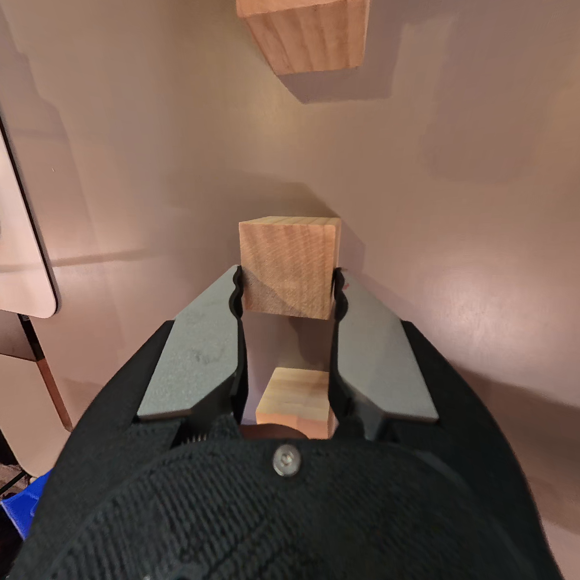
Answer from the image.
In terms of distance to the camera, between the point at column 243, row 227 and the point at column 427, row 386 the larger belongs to the point at column 243, row 227.
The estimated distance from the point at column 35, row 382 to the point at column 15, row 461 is 263.0 cm.
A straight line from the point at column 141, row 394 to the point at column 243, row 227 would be 8.7 cm long.
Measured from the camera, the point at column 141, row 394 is 6.6 cm away.
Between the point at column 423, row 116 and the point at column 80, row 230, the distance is 27.8 cm.
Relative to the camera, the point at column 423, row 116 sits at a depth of 13.3 cm.
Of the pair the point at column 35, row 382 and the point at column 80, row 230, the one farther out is the point at column 35, row 382.
